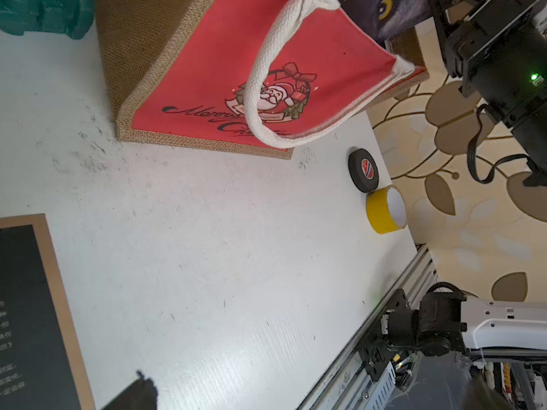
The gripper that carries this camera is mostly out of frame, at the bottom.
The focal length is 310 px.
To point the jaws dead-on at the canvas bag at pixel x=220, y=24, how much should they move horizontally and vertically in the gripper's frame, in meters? 0.065 m left, 0.107 m up.
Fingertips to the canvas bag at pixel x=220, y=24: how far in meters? 0.234 m.
